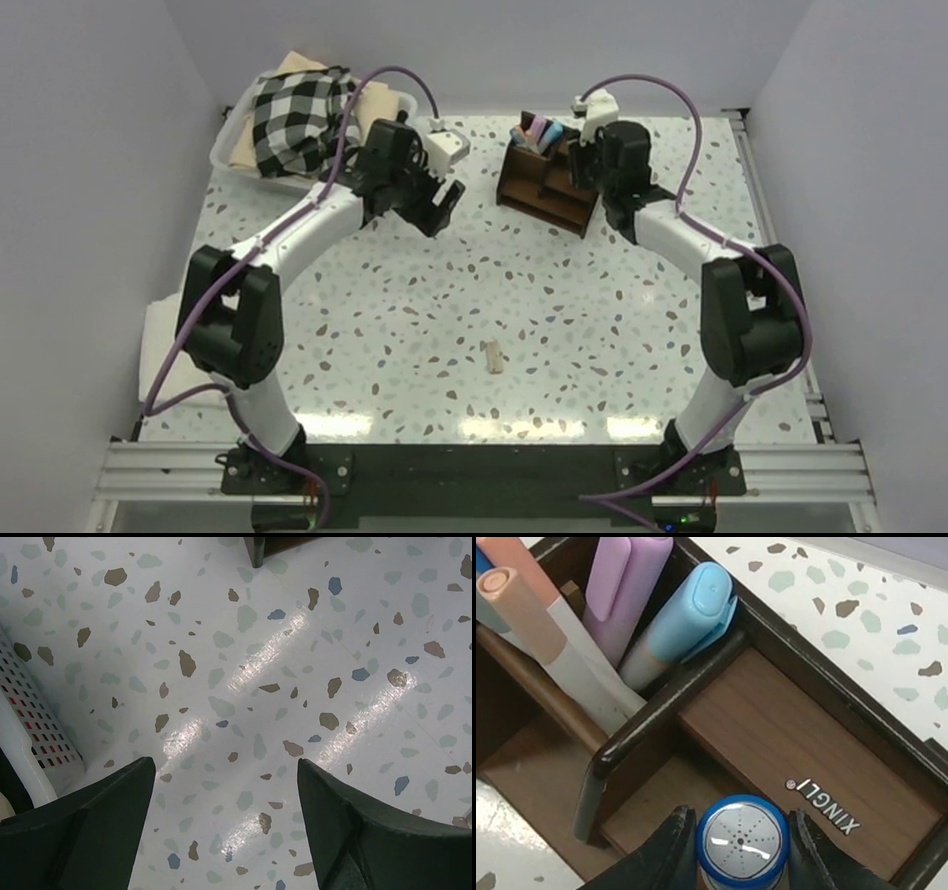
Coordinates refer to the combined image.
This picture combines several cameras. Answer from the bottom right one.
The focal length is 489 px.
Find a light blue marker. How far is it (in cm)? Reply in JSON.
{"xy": [687, 612], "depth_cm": 15.5}
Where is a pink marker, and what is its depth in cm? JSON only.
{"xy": [627, 569], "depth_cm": 16.7}
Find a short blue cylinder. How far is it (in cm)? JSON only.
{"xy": [741, 844], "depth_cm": 14.1}
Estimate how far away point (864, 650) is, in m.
0.338
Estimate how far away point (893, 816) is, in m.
0.169
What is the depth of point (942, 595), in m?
0.359
